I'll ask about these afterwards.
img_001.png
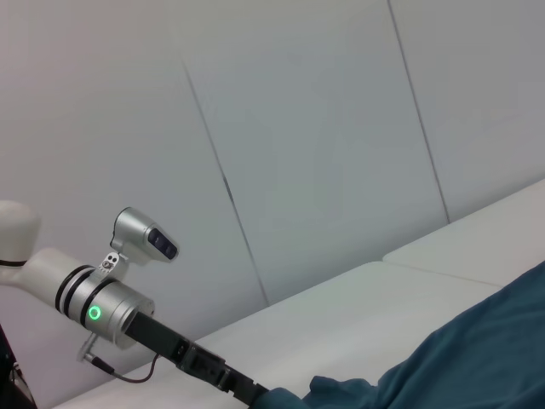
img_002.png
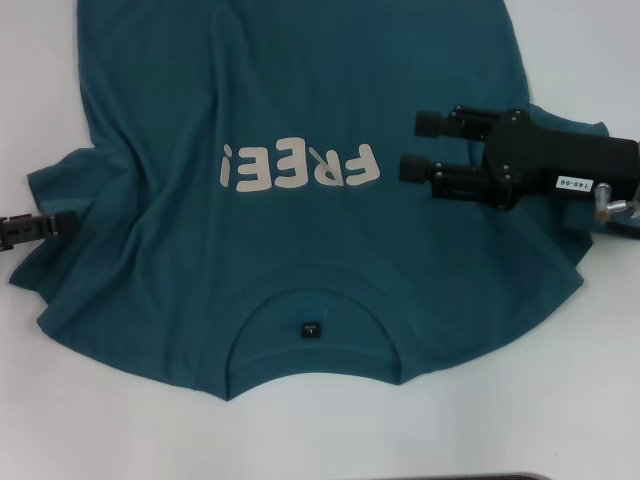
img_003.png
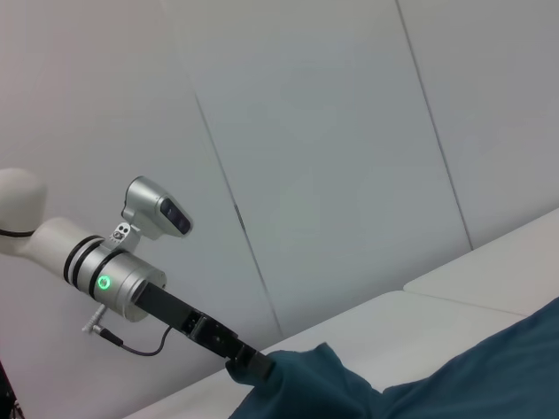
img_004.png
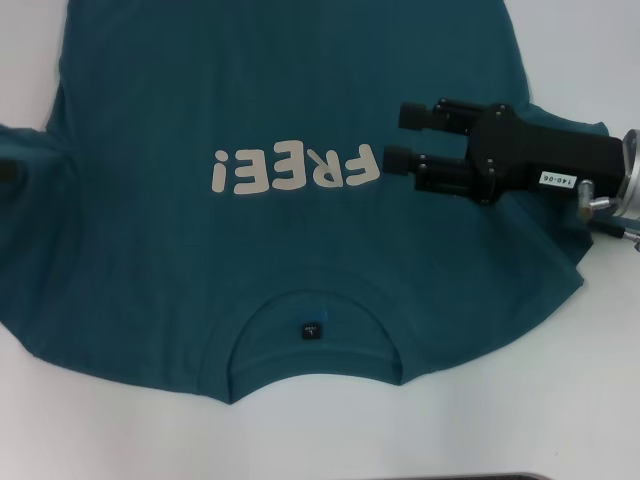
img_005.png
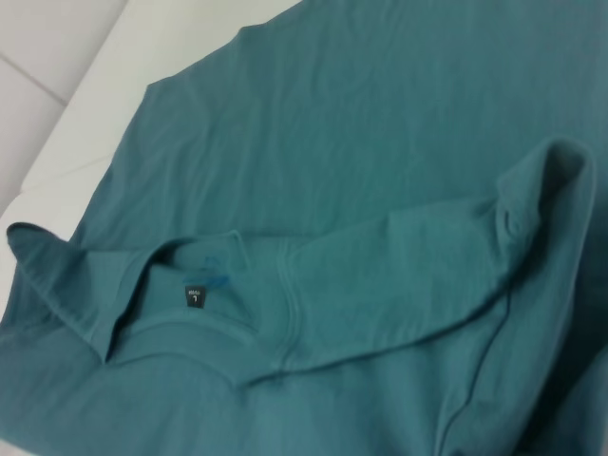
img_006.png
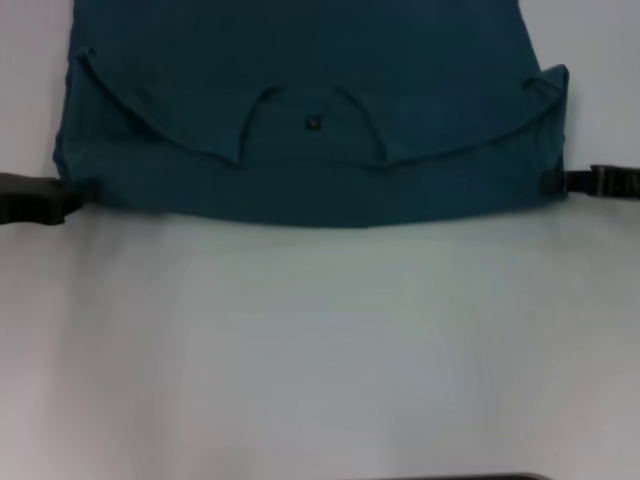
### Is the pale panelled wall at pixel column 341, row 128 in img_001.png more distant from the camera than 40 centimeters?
yes

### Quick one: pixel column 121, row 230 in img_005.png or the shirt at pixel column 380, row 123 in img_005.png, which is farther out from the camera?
pixel column 121, row 230 in img_005.png

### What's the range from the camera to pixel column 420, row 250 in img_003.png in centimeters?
around 96.9 centimeters

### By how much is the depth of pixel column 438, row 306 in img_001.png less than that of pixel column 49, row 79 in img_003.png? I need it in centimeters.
13.5 centimeters

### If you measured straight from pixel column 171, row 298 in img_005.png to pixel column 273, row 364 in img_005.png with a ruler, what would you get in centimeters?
around 12.5 centimeters

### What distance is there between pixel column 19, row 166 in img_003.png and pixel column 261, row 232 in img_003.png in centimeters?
around 37.5 centimeters

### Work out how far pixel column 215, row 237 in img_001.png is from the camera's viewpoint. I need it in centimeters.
around 89.1 centimeters

